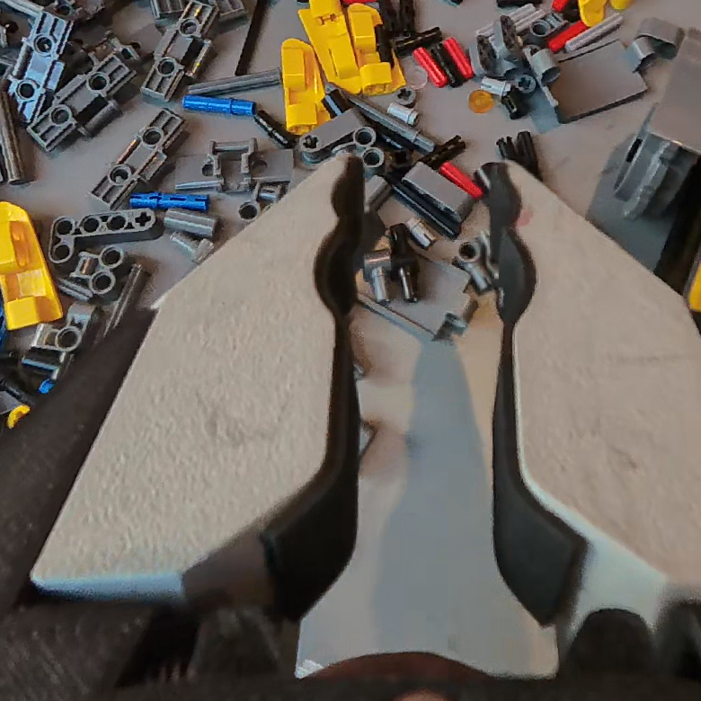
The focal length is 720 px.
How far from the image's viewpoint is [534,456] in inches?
2.98

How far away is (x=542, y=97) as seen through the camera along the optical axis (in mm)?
230

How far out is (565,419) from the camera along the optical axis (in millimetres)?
79

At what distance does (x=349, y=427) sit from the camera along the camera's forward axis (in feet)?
0.27

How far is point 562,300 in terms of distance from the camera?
9.3 cm

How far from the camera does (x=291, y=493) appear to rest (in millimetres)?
75

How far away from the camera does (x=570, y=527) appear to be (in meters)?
0.07

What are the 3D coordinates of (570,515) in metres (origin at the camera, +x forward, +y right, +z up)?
(0.070, 0.022, -0.015)

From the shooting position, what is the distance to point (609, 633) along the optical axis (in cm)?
6.1

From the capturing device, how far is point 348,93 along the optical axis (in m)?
0.23
